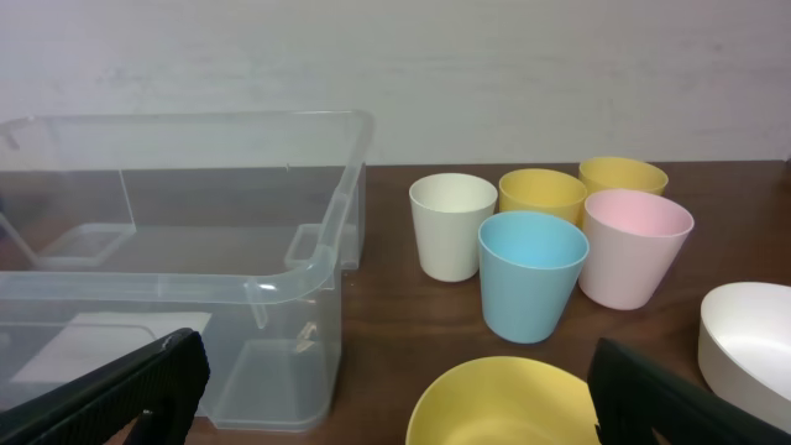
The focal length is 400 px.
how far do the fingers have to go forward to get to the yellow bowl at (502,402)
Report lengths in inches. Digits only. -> 4.3
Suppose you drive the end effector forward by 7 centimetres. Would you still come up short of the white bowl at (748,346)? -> Yes.
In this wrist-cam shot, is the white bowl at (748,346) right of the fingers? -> Yes.
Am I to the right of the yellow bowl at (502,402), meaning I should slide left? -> No.
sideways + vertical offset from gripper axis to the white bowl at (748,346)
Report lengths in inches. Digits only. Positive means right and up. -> 10.4, -5.4
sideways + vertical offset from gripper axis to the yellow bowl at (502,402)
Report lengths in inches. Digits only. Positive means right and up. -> 2.7, -5.3
